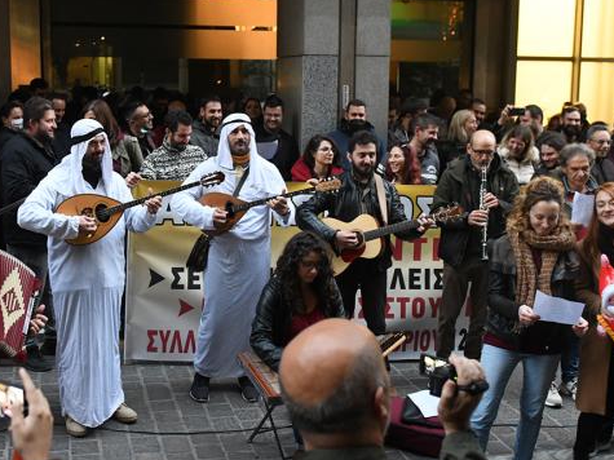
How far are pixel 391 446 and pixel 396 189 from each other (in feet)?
8.25

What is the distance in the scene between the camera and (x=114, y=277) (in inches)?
264

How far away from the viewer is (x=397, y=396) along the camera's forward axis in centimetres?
775

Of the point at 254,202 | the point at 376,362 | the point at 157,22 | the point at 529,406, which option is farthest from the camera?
the point at 157,22

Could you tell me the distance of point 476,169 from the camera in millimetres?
7981

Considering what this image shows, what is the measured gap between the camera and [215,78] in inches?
611

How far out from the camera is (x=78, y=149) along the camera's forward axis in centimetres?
662

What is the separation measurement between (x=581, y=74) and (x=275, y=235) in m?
11.1

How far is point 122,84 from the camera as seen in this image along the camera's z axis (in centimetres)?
1495

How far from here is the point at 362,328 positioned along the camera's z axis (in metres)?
2.56

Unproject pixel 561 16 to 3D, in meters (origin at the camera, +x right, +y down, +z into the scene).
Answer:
(4.51, -3.79, 17.52)

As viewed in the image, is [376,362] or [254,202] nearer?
[376,362]

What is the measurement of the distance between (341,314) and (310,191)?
60.7 inches

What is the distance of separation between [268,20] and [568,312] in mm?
10747

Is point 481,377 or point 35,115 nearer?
point 481,377

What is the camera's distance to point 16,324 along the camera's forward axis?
4.97 metres

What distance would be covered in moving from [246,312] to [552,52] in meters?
11.7

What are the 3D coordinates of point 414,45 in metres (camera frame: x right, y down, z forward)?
(1.83, -3.16, 16.72)

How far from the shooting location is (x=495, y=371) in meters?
6.04

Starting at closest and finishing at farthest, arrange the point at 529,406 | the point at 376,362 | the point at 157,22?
the point at 376,362
the point at 529,406
the point at 157,22

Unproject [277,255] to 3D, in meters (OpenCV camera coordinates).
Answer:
(-0.26, 0.22, 8.52)

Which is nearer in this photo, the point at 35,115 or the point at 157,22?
the point at 35,115

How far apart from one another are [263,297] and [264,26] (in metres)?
9.99
